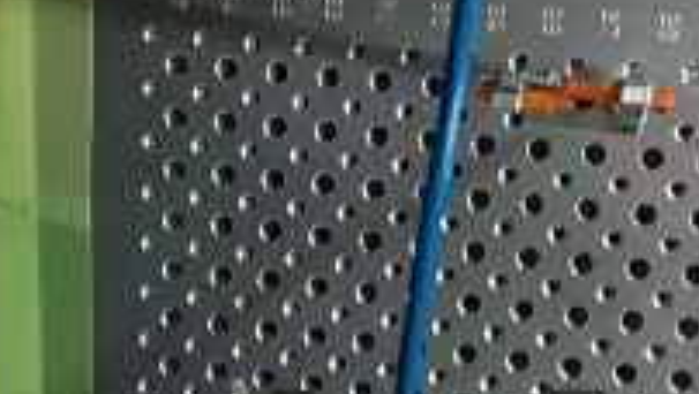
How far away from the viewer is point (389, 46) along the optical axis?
386 millimetres

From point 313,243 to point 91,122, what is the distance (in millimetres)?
99

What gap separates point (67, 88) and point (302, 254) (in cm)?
11.3

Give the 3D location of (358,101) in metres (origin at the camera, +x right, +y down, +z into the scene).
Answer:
(0.003, -0.035, 0.393)

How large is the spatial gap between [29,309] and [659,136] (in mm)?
260

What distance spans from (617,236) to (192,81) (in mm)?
170

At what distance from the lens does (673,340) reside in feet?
1.21

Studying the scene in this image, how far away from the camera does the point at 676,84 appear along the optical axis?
0.36 m

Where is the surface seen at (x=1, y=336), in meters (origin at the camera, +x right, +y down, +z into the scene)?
(-0.144, 0.059, 0.441)

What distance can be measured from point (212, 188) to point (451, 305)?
0.338 feet

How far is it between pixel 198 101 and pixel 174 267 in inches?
2.62

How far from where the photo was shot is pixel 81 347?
1.417 feet

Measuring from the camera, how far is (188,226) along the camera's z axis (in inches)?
16.29

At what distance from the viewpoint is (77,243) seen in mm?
427

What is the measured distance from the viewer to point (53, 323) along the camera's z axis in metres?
0.43

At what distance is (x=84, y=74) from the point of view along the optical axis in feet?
1.37

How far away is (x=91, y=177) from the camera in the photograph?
42.3cm

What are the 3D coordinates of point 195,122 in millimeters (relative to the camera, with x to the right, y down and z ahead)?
(-59, -28, 409)

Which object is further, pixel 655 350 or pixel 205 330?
pixel 205 330
